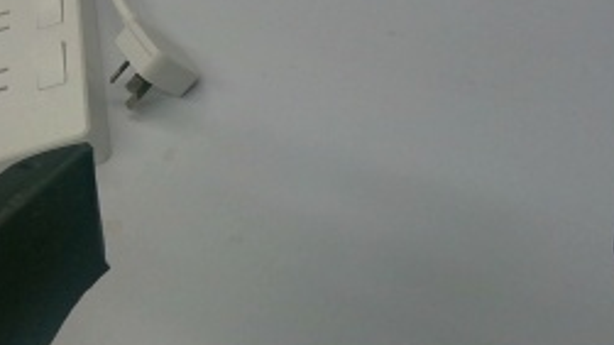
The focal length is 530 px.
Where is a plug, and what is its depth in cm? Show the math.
Position in the image: (165, 72)
Edges: (115, 41), (169, 94)
Size in pixels = √((169 − 115)² + (94 − 41)²) = 76 px
Real size ≈ 3.7 cm
Depth = focal length × real size ÷ size in pixels = 530 × 3.7 ÷ 76 = 25.8 cm
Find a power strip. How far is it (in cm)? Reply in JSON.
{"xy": [11, 103], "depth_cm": 25.6}
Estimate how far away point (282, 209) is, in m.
0.241
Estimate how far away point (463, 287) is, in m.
0.215
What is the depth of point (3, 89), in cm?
26.2
